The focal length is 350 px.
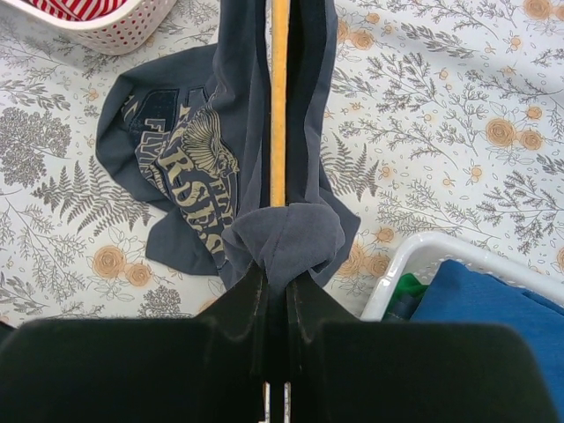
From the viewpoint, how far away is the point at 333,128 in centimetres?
45.2

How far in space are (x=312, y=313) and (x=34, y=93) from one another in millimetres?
543

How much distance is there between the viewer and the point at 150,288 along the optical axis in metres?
0.415

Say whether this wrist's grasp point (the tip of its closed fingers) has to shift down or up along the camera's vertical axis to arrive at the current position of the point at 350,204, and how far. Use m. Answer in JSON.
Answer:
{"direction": "up", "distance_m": 0.032}

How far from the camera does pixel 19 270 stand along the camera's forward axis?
419 mm

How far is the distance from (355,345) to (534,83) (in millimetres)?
578

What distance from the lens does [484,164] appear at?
44.3cm

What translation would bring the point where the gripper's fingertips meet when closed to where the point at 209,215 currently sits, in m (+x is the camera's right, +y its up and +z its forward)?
(-0.078, 0.019, 0.227)

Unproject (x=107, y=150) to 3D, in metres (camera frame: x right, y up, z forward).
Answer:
(-0.216, 0.080, 0.423)

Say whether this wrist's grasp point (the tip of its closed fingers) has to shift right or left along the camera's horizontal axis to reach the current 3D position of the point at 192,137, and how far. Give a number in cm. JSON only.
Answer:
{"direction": "left", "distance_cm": 9.2}

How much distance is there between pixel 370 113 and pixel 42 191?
435mm

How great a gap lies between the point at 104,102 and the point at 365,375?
0.490 meters

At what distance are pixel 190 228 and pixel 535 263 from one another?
0.423 m

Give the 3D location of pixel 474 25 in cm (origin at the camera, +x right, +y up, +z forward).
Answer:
(27.0, 26.6, 48.0)

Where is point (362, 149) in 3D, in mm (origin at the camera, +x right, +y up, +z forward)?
(104, 85, 447)

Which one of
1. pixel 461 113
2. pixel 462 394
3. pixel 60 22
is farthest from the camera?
pixel 461 113

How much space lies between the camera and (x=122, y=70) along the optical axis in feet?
1.535

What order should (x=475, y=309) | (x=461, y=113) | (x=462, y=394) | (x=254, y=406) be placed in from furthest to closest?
(x=461, y=113) → (x=475, y=309) → (x=254, y=406) → (x=462, y=394)

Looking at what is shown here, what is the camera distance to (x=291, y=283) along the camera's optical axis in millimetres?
107

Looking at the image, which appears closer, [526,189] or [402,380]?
[402,380]

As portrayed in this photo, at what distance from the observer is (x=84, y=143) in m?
0.449

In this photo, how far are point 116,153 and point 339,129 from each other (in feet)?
0.927

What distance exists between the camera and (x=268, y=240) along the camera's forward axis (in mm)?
115

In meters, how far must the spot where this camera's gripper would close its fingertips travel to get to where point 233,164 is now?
0.223

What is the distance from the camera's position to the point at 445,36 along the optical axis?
477mm

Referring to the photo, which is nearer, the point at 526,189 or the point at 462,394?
the point at 462,394

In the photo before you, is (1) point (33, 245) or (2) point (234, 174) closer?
(2) point (234, 174)
